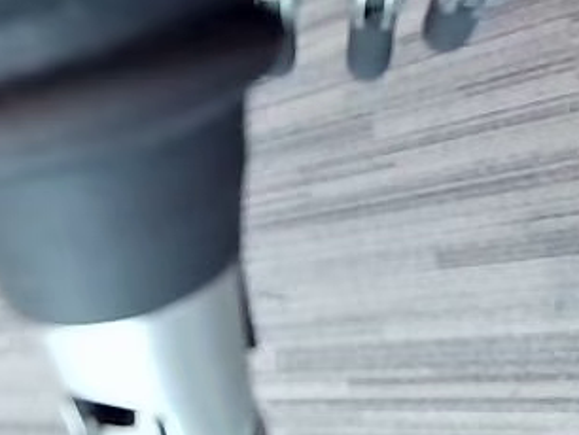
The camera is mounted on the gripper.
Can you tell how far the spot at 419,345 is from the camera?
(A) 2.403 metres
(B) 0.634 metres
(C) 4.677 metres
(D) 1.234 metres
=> (B)
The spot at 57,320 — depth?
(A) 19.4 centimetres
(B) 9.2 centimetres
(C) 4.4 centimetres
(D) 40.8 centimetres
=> (B)
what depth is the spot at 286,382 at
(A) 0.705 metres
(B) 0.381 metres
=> (A)
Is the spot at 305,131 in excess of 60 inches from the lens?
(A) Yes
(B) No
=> (B)
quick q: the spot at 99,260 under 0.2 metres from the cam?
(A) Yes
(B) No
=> (A)
